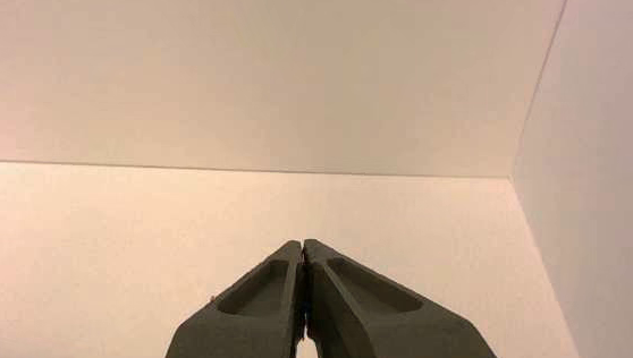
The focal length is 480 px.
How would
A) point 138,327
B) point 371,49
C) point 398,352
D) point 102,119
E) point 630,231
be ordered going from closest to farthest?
point 398,352 → point 630,231 → point 138,327 → point 371,49 → point 102,119

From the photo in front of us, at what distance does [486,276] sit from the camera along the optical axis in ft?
1.879

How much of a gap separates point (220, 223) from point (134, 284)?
0.436ft

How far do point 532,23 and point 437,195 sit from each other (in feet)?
0.787

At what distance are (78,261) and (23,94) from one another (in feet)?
0.830

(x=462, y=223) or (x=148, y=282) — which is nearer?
(x=148, y=282)

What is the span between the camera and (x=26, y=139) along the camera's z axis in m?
0.675

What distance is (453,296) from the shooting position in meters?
0.551

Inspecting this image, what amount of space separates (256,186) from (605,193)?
0.406 m

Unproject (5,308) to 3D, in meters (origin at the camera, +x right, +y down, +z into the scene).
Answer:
(-0.352, 0.148, 0.513)

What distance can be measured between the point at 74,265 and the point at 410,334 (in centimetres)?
57.8

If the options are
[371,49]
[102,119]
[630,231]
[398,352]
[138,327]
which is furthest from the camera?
[102,119]

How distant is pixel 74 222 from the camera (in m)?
0.612

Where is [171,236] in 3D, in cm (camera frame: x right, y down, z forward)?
(-18.5, 7.3, 60.2)

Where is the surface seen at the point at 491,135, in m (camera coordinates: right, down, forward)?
(0.226, -0.057, 0.649)

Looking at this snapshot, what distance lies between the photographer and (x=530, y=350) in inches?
19.91

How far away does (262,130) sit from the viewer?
0.653 metres

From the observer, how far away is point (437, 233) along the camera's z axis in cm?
62.0

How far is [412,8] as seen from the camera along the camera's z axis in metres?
0.548

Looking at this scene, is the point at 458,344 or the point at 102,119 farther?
the point at 102,119

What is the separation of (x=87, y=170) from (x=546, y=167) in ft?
2.023

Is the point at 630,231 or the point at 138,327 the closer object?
the point at 630,231

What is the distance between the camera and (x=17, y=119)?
2.139 ft
